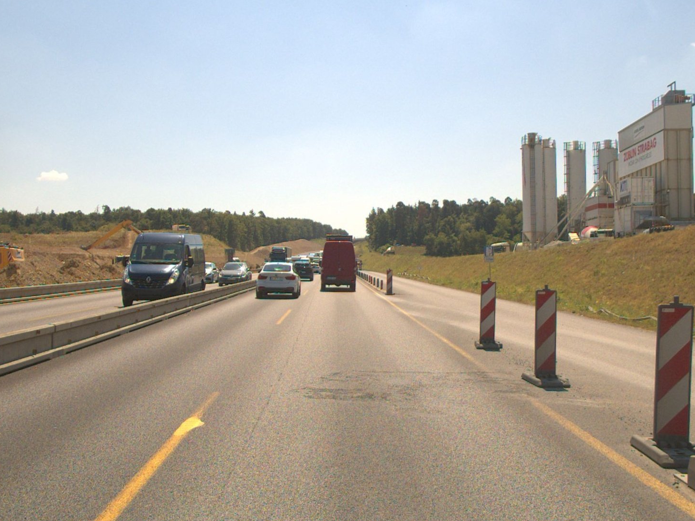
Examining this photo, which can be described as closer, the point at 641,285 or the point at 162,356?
the point at 162,356

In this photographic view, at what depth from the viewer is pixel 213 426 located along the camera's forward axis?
722 centimetres

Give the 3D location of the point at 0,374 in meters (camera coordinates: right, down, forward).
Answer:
(-4.53, 1.43, 10.09)

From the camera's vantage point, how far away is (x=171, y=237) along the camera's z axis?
90.5ft

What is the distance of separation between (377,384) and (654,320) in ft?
47.8

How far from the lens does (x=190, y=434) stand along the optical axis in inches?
273

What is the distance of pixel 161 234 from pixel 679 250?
21.4 meters

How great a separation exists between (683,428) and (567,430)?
3.44ft

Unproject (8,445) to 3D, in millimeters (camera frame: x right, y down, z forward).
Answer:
(-2814, 1464, 6424)

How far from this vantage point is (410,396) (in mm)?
8978

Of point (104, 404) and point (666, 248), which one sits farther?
point (666, 248)

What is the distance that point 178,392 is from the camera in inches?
361

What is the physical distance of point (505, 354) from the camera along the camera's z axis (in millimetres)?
13441

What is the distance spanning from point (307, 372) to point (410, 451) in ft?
14.8

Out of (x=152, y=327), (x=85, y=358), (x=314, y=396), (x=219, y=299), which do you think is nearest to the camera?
(x=314, y=396)

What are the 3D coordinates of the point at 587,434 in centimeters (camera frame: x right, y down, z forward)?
(221, 152, 711)

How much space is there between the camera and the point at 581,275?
39789mm

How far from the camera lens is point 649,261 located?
33.9 meters

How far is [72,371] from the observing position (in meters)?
10.7

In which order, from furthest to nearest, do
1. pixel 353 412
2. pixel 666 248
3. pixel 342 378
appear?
pixel 666 248
pixel 342 378
pixel 353 412

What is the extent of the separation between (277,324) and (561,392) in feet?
35.4

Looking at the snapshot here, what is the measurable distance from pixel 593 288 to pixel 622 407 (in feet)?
93.1

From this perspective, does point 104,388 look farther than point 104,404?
Yes
